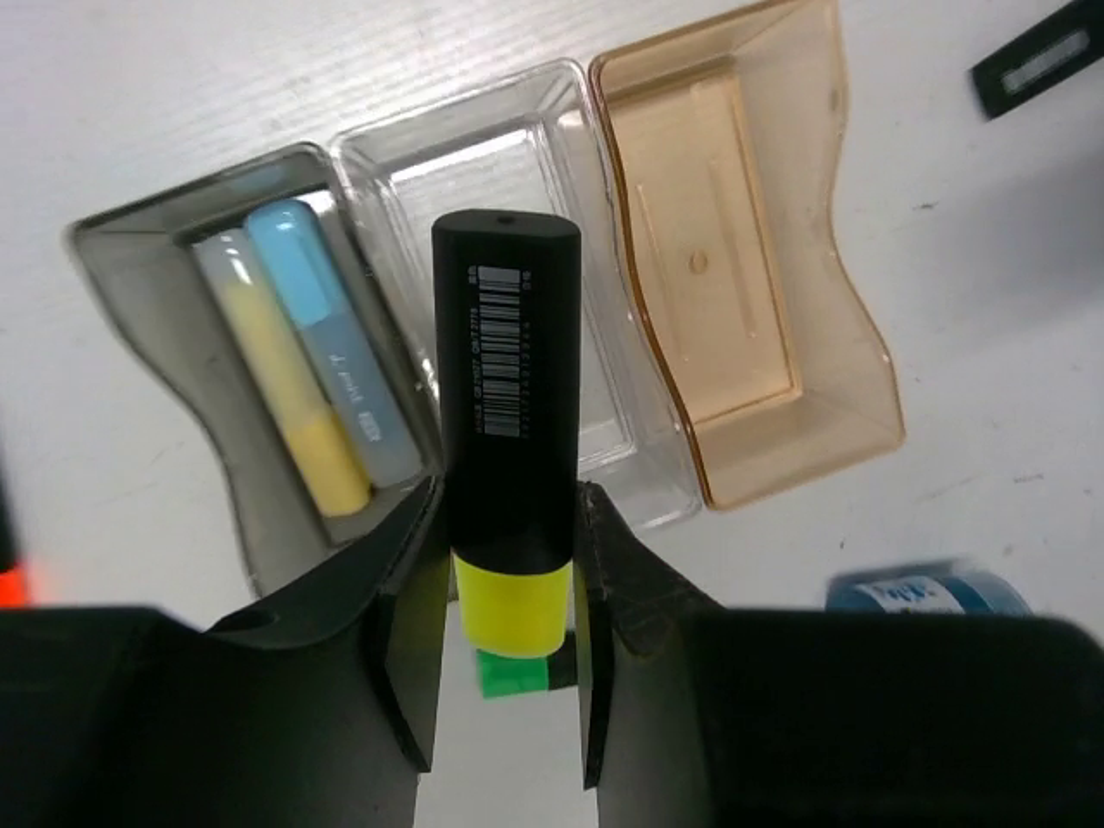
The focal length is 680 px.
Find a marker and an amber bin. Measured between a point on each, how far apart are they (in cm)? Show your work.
Marker: pixel (304, 418), depth: about 26.5 cm
Amber bin: pixel (721, 111), depth: about 27.3 cm
Gap in the image plane: about 20.8 cm
Depth gap = 27.3 - 26.5 = 0.8 cm
Total distance = sqrt(gap in the image plane^2 + depth gap^2) = sqrt(20.8^2 + 0.8^2) = 20.8 cm
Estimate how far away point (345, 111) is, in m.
0.255
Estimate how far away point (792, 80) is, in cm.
27.3
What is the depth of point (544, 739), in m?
0.348
